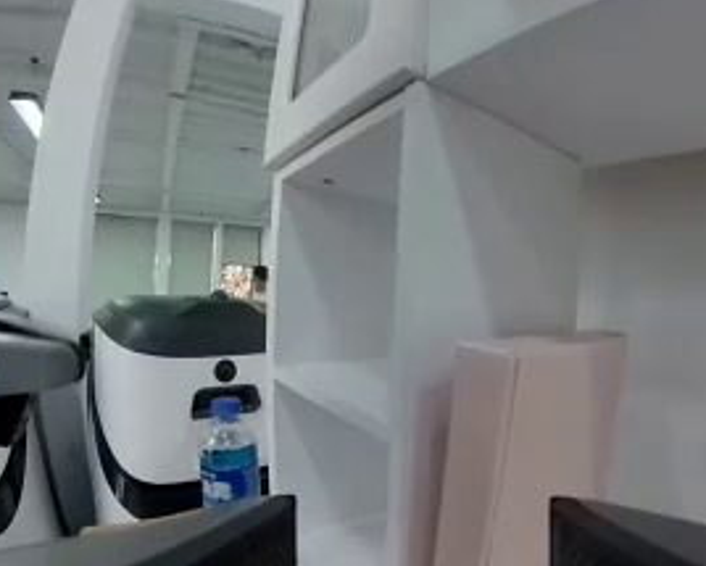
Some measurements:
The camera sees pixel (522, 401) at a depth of 18.6 centimeters.
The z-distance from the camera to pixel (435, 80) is 25.7 centimeters.
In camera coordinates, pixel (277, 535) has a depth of 8.3 centimeters.
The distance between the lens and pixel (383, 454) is 56.4 centimeters.
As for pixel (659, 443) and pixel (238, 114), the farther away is pixel (238, 114).
